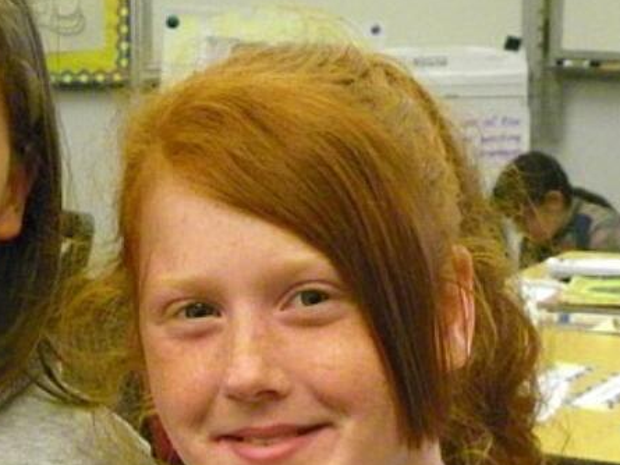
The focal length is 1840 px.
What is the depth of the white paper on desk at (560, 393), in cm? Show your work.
Edges: (574, 363), (538, 421)
Physical span ≈ 12.1 cm
Span in the image = √((574 - 538)² + (421 - 363)²) = 68 px
Distance = focal length · physical span / span in the image = 1840 · 12.1 / 68 = 327.4 cm
